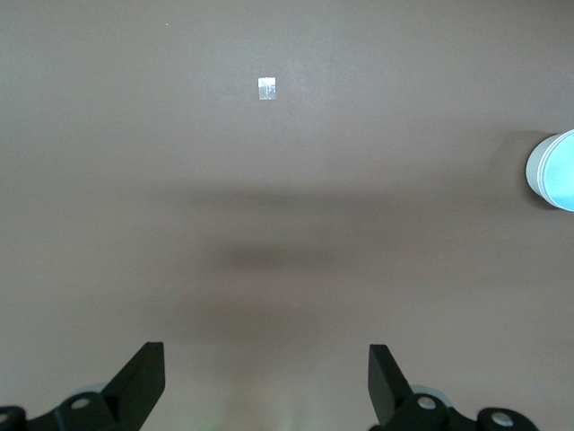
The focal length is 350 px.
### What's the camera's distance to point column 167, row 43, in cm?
49.3 cm from the camera.

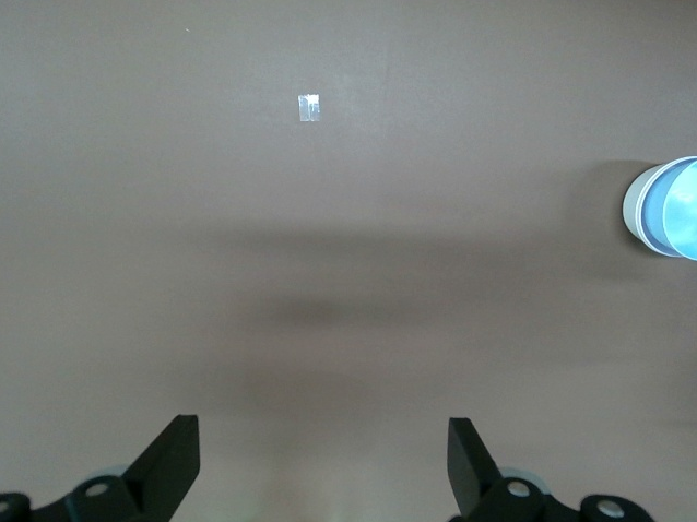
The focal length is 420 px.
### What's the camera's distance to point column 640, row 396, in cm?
60.8 cm from the camera.

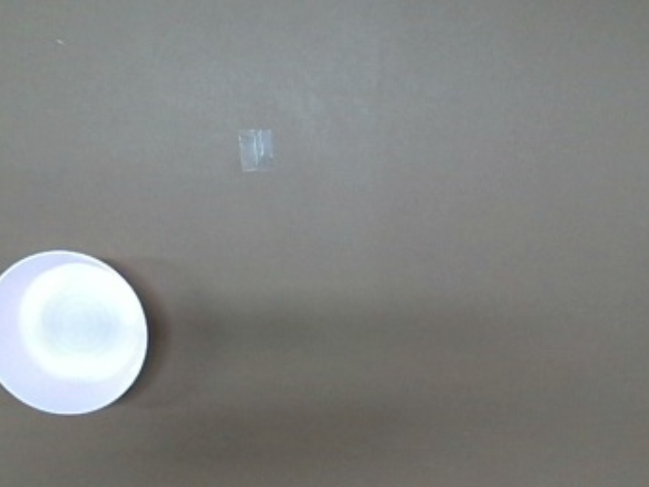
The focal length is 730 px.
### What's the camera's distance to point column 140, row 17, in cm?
54.4 cm from the camera.

